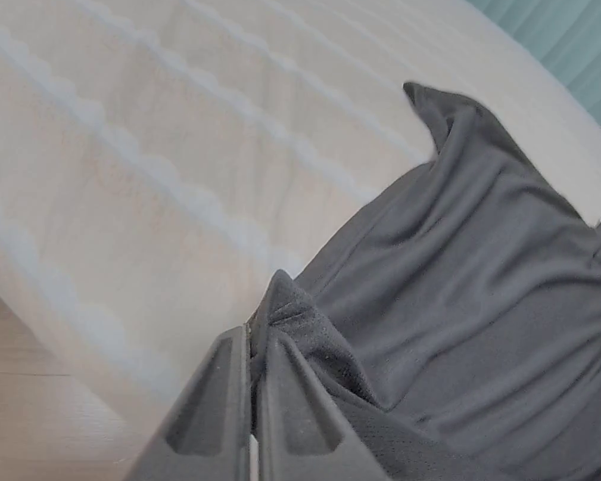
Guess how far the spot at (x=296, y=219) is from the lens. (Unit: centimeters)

About 17.4 cm

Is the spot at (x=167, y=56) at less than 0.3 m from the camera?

Yep

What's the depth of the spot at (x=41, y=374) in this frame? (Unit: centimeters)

About 37.5 cm

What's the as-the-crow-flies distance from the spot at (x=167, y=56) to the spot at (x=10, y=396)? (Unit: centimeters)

About 54.7 cm

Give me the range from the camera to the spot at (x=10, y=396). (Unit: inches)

About 13.3 in

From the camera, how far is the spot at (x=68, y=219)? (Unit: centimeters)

About 12.1 cm

